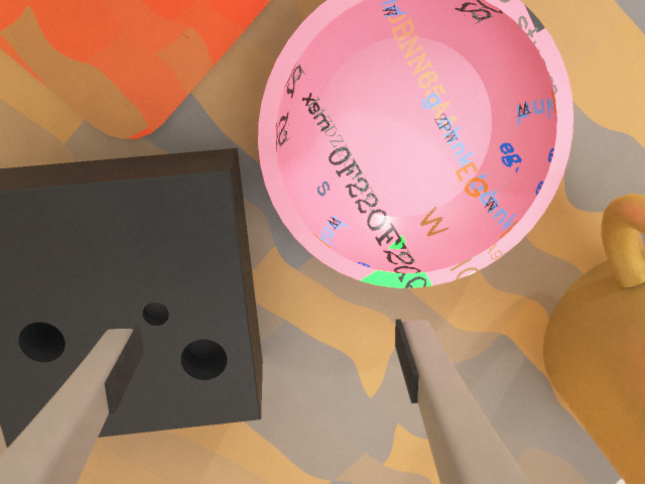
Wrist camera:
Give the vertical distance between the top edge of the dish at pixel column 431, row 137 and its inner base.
0.8 in

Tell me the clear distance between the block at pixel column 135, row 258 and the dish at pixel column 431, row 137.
0.3 in

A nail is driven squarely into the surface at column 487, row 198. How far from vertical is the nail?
47 degrees

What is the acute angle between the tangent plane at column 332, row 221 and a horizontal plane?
51 degrees

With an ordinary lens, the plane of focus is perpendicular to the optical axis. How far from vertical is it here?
71 degrees

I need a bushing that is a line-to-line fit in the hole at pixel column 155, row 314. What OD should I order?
0.3 in

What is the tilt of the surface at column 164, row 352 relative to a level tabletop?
0 degrees

